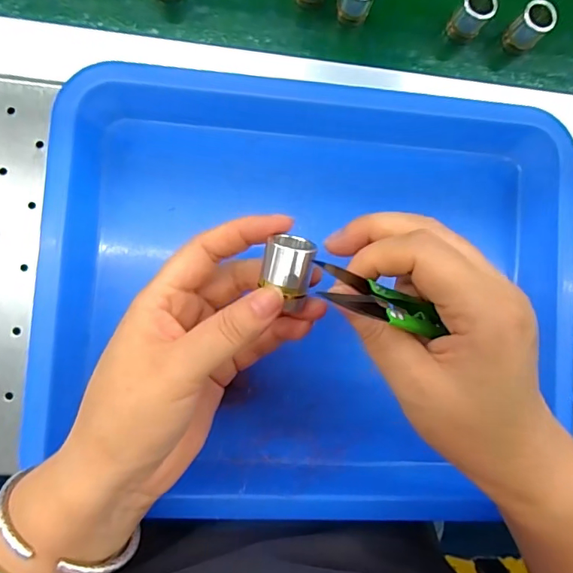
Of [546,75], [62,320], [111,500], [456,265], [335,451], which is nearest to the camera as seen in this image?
[456,265]

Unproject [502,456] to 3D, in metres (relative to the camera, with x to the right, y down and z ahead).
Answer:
(0.086, 0.067, 0.185)

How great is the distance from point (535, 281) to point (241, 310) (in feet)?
0.707

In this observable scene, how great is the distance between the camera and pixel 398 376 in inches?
7.41

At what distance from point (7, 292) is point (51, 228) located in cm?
6.1

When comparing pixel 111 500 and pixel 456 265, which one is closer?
pixel 456 265

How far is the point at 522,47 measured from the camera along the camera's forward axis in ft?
1.067

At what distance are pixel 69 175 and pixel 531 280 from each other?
30.0 cm

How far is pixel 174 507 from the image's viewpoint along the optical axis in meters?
0.257

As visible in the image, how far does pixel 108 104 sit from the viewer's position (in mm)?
277

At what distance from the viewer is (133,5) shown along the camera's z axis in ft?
1.001

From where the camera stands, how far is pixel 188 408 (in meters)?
0.195

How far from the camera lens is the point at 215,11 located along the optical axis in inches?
12.24

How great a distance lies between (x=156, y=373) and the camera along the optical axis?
0.187 m

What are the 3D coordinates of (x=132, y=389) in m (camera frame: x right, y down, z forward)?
(-0.062, 0.041, 0.186)

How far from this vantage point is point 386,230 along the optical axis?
0.637 feet

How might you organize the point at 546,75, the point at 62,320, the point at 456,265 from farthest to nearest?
1. the point at 546,75
2. the point at 62,320
3. the point at 456,265

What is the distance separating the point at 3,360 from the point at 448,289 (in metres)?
0.266

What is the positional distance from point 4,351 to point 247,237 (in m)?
0.185

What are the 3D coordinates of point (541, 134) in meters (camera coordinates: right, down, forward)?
(0.166, -0.099, 0.296)

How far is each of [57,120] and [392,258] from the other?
0.209 metres

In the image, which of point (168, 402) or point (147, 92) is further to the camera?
point (147, 92)

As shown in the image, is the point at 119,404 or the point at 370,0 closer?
the point at 119,404
